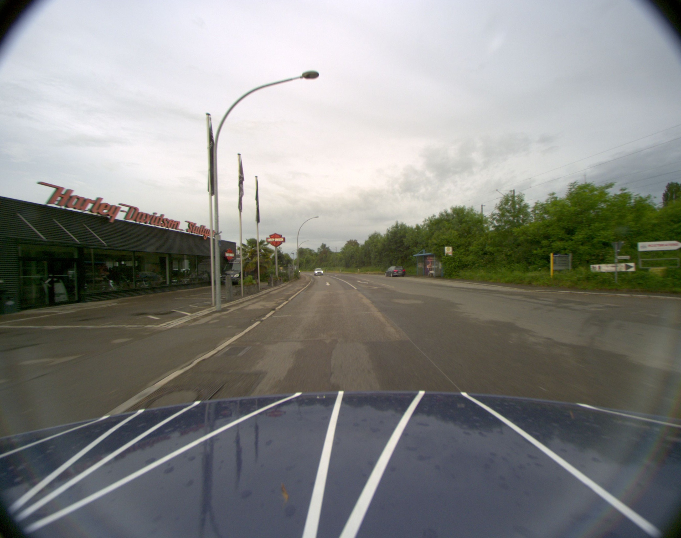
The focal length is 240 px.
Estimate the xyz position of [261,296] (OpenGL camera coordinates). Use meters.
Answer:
(-4.92, -1.50, -14.69)

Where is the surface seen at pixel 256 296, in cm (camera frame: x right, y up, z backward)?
(-528, -151, -1481)

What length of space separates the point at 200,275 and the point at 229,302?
13877 mm

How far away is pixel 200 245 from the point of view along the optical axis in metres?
20.0

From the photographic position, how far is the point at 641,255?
14906 millimetres

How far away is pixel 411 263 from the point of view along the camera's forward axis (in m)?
40.6

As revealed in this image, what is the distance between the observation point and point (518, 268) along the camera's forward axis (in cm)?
1860

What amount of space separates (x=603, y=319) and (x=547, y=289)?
29.0 ft

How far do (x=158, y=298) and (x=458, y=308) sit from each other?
15508 mm

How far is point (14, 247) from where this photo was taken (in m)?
9.09

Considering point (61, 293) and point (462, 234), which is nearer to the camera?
point (61, 293)

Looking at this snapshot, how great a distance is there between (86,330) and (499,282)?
22841mm

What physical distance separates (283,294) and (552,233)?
18337 millimetres

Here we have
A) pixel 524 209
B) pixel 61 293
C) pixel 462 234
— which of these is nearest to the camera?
pixel 61 293

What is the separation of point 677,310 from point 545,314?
451 cm

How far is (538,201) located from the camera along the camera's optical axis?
17.7m

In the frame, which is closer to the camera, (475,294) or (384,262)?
(475,294)

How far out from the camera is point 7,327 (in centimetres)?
720

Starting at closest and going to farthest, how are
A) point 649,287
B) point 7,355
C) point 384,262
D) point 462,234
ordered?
point 7,355 → point 649,287 → point 462,234 → point 384,262

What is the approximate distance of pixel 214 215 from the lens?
8.65 meters

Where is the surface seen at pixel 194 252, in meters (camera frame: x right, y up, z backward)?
(-11.80, 1.52, -19.16)

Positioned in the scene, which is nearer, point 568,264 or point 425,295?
point 425,295

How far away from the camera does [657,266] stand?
42.6 feet
